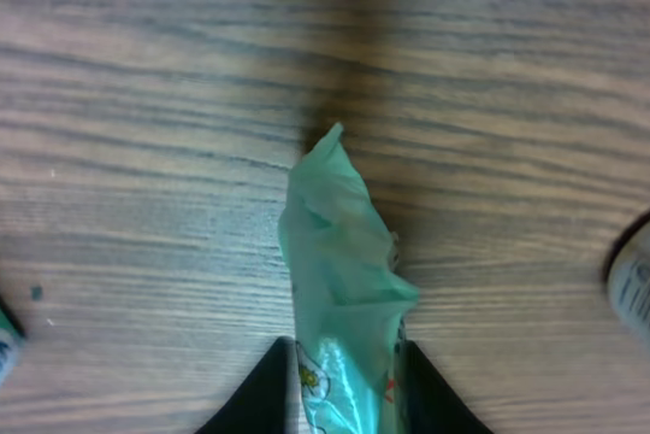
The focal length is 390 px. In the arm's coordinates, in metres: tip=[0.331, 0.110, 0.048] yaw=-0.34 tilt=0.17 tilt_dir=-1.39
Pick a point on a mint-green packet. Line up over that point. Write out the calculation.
Mint-green packet: pixel (353, 300)
Going straight down, the gripper lands at: (344, 229)
Error right in the image ≈ -0.001 m
Error up in the image ≈ 0.025 m (measured parallel to the ground, though from here the point appears below the landing spot)
Image right, in the arm's axes = (cos(yaw), sin(yaw)) = (cos(-0.34), sin(-0.34)) = (0.943, -0.333)
Image up, in the arm's axes = (-sin(yaw), cos(yaw)) = (0.333, 0.943)
Move = error right × image right + error up × image up = -0.001 × (0.943, -0.333) + 0.025 × (0.333, 0.943) = (0.007, 0.024) m
New position = tip + move = (0.331, 0.110) + (0.007, 0.024) = (0.338, 0.134) m
Distance to move = √(0.007² + 0.024²) = 0.025 m
Lined up before moving (within 0.02 m)? 0.025 ≥ 0.02, so no
